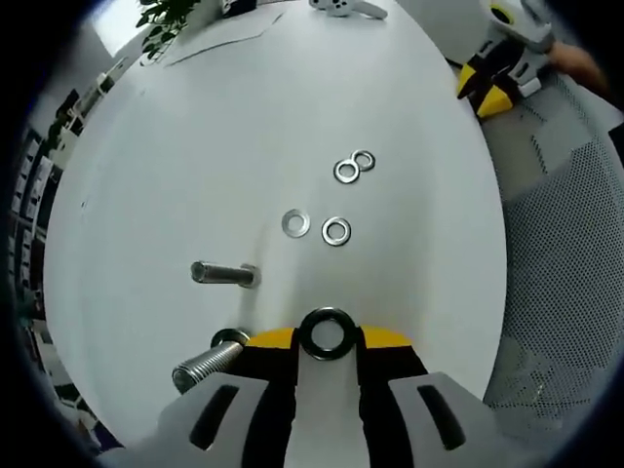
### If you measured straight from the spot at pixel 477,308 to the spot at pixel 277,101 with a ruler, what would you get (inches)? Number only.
10.3

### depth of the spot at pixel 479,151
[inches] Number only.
6.0

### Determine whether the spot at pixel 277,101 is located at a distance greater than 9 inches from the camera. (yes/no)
No

